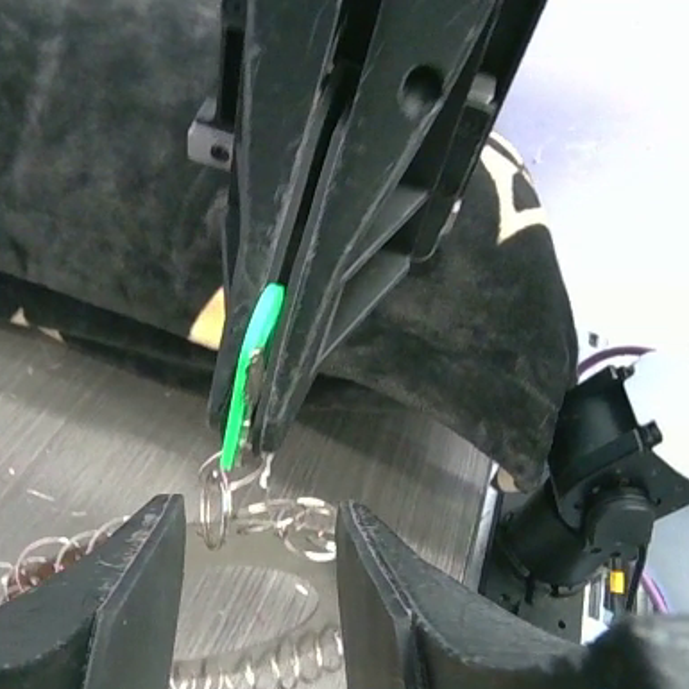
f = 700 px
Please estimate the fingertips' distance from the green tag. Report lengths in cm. 4.3 centimetres.
